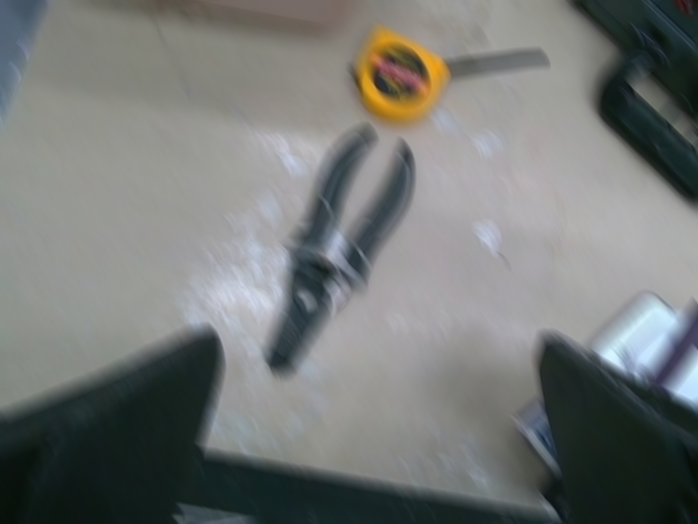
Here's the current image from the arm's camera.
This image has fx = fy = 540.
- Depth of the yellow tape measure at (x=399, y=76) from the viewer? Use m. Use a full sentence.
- The yellow tape measure at (x=399, y=76) is at a depth of 0.37 m.
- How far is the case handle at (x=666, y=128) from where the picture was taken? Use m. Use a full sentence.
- The camera sees the case handle at (x=666, y=128) at a depth of 0.37 m.
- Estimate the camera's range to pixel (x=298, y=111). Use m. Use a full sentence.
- Relative to the camera, pixel (x=298, y=111) sits at a depth of 0.39 m.
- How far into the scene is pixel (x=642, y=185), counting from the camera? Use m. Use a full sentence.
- In camera coordinates, pixel (x=642, y=185) has a depth of 0.39 m.
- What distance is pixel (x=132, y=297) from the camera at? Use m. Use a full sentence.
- In camera coordinates, pixel (x=132, y=297) has a depth of 0.36 m.
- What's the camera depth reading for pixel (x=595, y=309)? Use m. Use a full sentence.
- The distance from the camera to pixel (x=595, y=309) is 0.37 m.
